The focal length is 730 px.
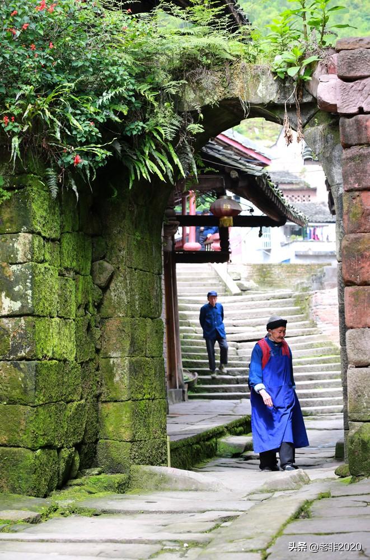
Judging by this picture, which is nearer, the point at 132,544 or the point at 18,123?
the point at 132,544

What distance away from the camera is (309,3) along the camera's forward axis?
6.65 metres

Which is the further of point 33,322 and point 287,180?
point 287,180

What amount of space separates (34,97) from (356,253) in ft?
9.88

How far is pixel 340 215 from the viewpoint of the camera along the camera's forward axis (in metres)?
6.91

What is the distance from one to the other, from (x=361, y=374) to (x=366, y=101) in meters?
2.37

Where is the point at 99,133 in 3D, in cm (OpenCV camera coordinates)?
(-75, -129, 639)

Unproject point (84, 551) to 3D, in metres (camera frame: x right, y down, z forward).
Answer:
(-0.59, 1.61, 4.31)

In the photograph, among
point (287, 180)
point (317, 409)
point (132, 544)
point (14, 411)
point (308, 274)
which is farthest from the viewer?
point (287, 180)

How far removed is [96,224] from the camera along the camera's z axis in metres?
7.32

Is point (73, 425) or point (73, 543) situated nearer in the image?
point (73, 543)

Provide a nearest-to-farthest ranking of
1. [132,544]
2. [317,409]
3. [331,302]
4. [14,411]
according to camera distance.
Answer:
[132,544]
[14,411]
[317,409]
[331,302]

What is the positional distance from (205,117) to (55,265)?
7.34ft

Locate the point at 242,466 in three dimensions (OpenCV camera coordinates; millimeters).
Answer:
(732, 2371, 9250)

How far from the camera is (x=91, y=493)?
6.49 m

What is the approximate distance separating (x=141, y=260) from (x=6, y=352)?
1958 mm

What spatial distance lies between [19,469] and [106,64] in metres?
3.50

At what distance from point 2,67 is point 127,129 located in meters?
1.26

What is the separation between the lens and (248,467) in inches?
357

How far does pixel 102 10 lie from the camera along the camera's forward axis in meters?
6.42

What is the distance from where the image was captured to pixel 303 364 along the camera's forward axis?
16922mm

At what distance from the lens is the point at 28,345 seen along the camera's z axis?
19.6 ft

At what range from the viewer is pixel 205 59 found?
6984mm
